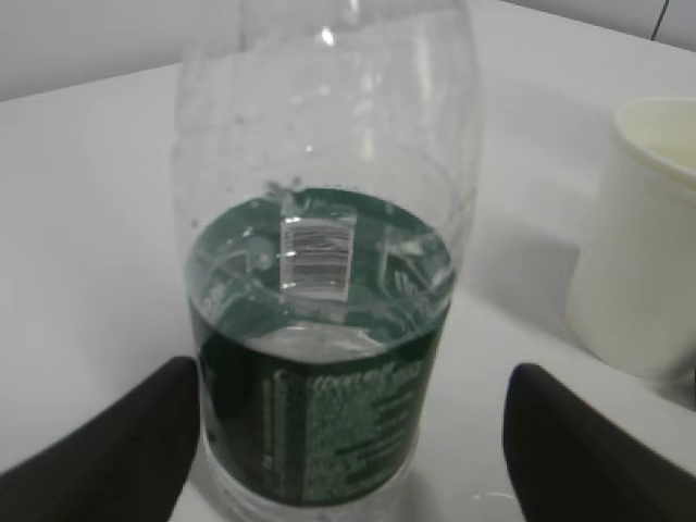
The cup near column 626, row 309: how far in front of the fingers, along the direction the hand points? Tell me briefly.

Looks like 6.5cm.

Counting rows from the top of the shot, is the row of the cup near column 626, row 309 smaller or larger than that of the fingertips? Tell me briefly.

The row number is smaller for the cup near column 626, row 309.

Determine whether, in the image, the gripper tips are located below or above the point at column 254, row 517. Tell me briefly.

In the image, the gripper tips are above the point at column 254, row 517.

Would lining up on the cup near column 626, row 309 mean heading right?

yes

